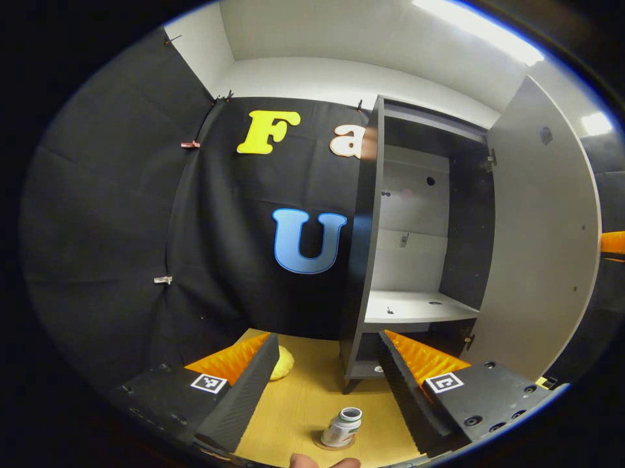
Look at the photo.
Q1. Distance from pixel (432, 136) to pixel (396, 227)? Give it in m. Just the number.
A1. 0.383

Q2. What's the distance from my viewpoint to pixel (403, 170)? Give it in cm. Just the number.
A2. 69.3

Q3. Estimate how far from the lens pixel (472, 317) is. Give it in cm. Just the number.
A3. 39.0

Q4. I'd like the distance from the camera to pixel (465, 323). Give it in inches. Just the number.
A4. 17.1

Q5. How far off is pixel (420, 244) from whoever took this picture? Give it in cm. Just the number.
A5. 67.7

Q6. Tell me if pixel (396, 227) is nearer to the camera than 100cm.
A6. yes

